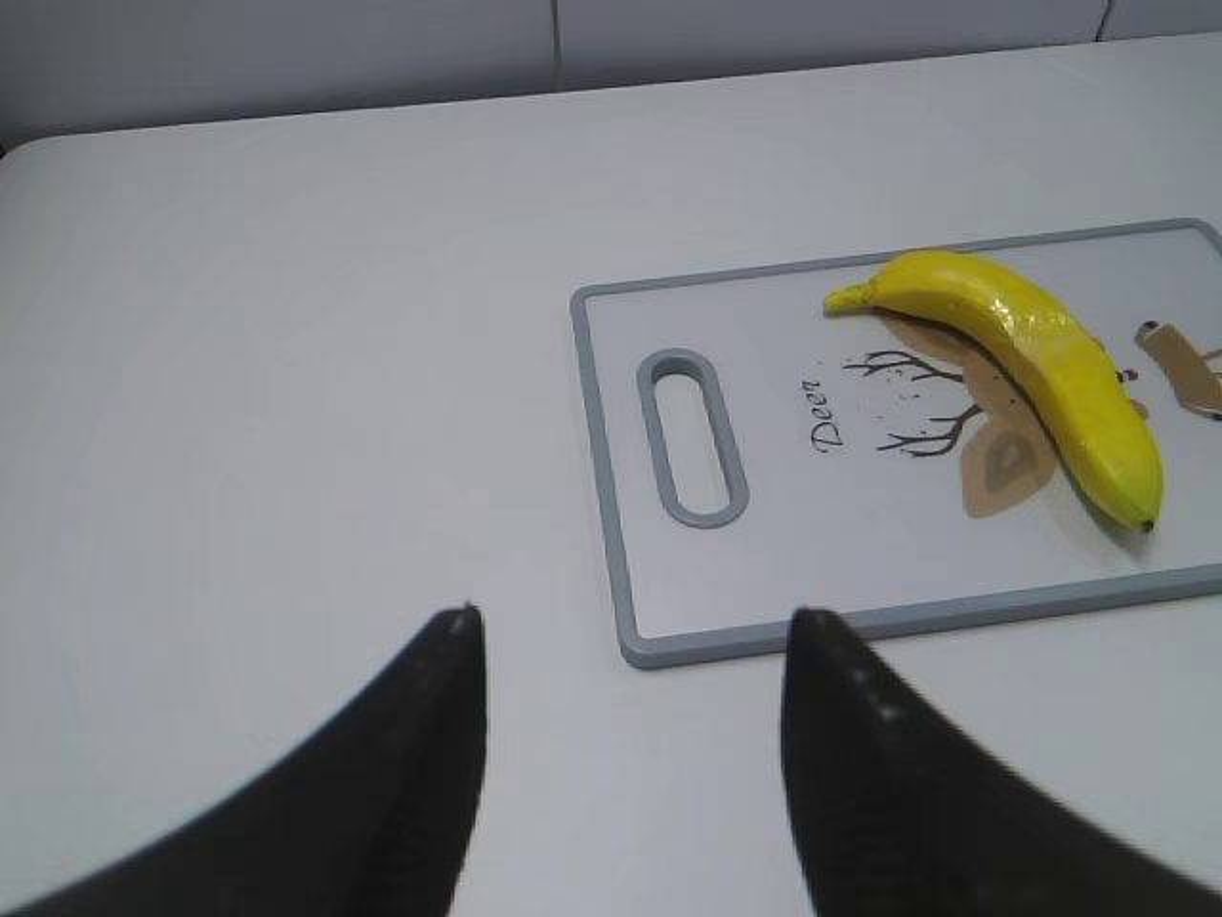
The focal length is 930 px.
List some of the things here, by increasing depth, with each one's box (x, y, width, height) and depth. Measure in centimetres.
1. white cutting board: [573, 220, 649, 447], 40.0 cm
2. yellow banana: [825, 250, 340, 281], 41.4 cm

